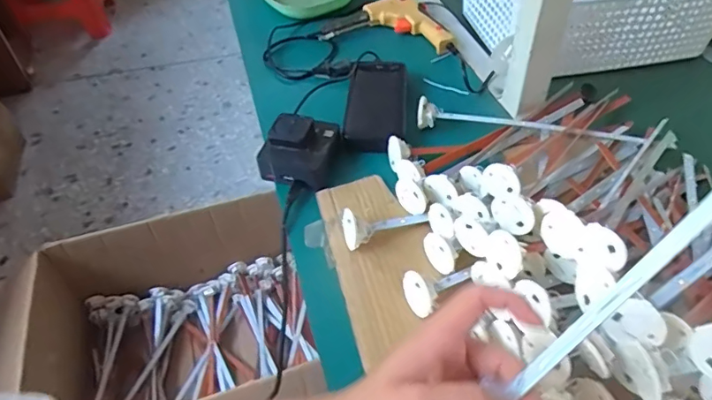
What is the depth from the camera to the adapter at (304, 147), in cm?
54.9
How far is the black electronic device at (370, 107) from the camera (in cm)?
62.4
